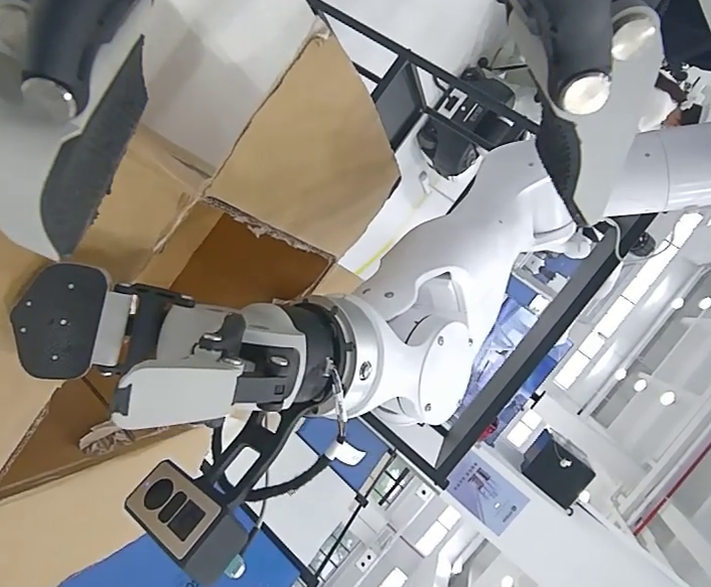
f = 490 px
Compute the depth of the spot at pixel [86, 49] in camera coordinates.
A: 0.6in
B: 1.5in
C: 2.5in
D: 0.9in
C: 2.5in
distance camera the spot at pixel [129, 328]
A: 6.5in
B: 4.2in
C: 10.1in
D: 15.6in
C: 10.1in
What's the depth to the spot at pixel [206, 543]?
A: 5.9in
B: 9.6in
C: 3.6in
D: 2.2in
B: 9.6in
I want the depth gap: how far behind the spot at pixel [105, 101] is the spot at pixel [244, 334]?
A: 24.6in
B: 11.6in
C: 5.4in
C: 5.4in
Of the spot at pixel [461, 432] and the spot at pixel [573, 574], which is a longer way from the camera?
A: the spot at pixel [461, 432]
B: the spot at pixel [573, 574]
B: the spot at pixel [573, 574]
